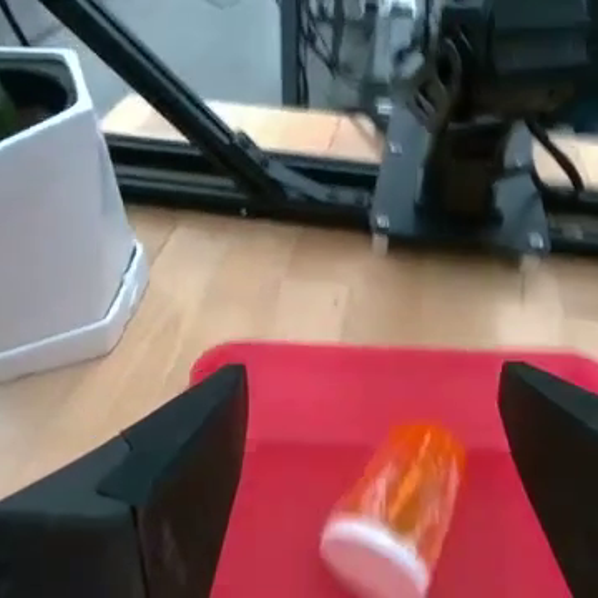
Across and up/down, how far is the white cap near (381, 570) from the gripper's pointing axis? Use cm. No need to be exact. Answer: You'd move 1 centimetre right and 11 centimetres down.
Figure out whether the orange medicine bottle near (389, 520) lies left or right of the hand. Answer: Right.
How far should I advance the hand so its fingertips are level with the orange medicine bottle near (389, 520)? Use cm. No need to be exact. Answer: 6 centimetres.
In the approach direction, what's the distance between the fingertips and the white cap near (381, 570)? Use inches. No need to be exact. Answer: 2 inches.
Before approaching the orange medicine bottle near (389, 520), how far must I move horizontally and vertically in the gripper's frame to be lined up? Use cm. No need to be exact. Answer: Right: 1 centimetre, then down: 9 centimetres.
